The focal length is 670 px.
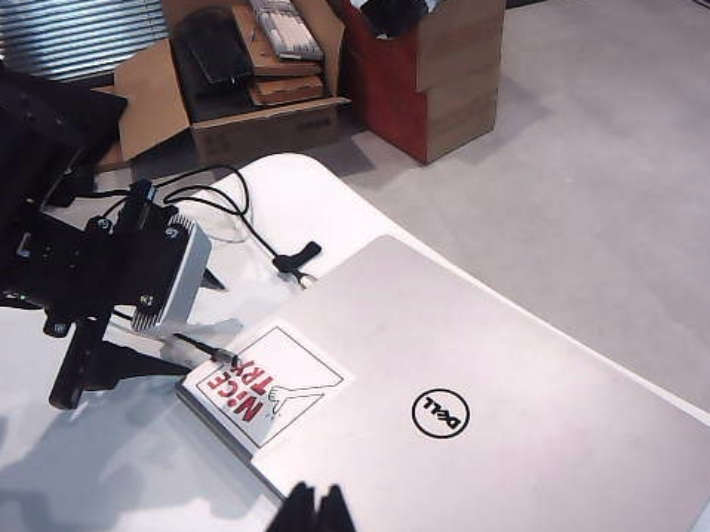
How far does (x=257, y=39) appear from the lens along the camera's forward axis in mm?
2006

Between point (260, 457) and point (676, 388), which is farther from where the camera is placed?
point (676, 388)

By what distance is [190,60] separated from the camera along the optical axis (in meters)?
2.04

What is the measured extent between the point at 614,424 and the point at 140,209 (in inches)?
14.33

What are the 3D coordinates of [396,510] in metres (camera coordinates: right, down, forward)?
(0.026, 0.151, 0.421)

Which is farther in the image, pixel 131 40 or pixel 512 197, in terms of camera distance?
pixel 131 40

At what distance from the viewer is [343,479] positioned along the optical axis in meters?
0.44

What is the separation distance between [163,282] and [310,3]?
1.79 metres

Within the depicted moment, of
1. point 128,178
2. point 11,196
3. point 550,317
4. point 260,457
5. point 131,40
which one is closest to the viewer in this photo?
point 11,196

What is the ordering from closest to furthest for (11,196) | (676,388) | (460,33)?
(11,196) → (676,388) → (460,33)

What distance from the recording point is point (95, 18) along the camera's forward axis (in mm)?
2100

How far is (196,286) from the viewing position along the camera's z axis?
0.42 m

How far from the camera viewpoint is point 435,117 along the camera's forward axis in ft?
5.79

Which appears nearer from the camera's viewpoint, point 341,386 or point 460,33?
point 341,386

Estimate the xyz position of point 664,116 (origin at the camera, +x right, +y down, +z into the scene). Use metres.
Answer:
(0.910, -0.440, 1.943)

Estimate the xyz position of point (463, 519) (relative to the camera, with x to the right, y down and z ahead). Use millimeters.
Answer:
(66, 154, 413)

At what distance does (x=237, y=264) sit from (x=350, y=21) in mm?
1370

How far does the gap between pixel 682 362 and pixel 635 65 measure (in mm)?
1228

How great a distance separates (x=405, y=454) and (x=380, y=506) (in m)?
0.04

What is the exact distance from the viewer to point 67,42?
6.906 feet

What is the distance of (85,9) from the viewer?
6.798 feet

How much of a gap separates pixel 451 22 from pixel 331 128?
48.1cm

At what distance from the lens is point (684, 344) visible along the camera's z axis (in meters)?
1.35
